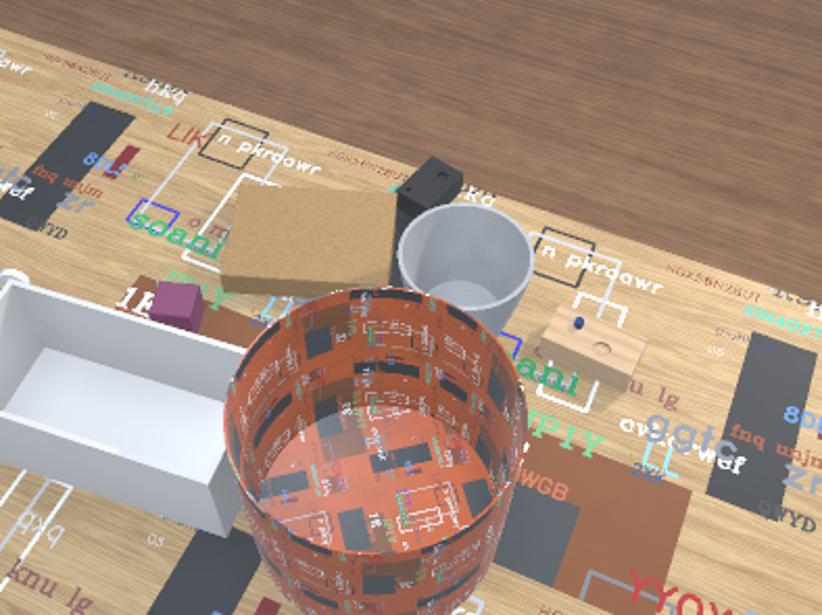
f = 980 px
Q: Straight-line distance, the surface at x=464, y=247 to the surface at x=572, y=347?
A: 15 cm
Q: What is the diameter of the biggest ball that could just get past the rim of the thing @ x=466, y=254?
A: 12 cm
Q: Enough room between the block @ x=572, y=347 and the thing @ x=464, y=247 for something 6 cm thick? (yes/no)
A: No
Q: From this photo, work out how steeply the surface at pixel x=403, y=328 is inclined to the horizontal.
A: 90 degrees
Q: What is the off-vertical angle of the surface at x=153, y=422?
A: 90 degrees
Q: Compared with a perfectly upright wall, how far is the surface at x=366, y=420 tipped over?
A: 90 degrees
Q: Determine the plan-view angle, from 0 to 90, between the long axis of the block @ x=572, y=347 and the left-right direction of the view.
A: 28 degrees
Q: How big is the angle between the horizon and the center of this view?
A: 55 degrees
